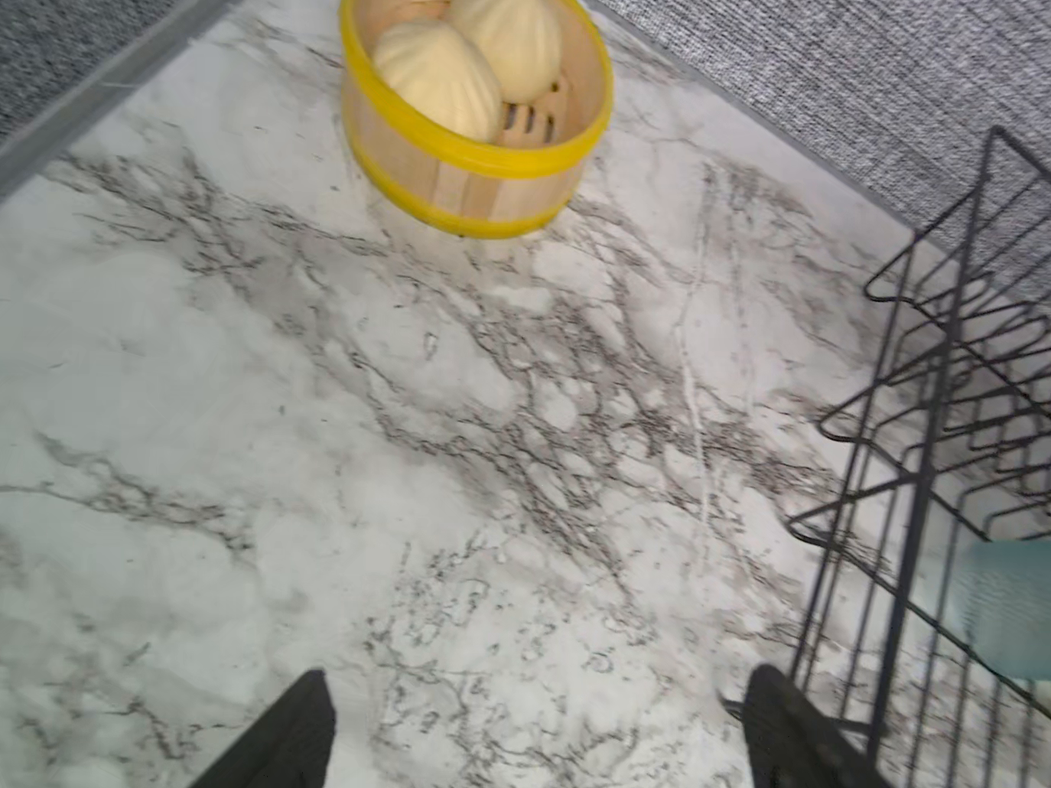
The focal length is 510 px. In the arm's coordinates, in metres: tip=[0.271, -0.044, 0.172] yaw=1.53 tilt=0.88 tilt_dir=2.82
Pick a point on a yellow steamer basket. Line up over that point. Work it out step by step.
Yellow steamer basket: pixel (474, 188)
Where the gripper would land: (416, 652)
Offset right in the picture ≈ 0.011 m
Offset up in the picture ≈ 0.227 m
Picture right, in the arm's axes = (cos(yaw), sin(yaw)) = (cos(1.53), sin(1.53)) = (0.041, 0.999)
Picture up, in the arm's axes = (-sin(yaw), cos(yaw)) = (-0.999, 0.041)
Move = offset right × picture right + offset up × picture up = 0.011 × (0.041, 0.999) + 0.227 × (-0.999, 0.041) = (-0.226, 0.020) m
New position = tip + move = (0.271, -0.044) + (-0.226, 0.020) = (0.045, -0.024) m
Distance to move = √((-0.226)² + 0.020²) = 0.227 m
Lined up already (within 0.02 m)? 0.227 ≥ 0.02, so no
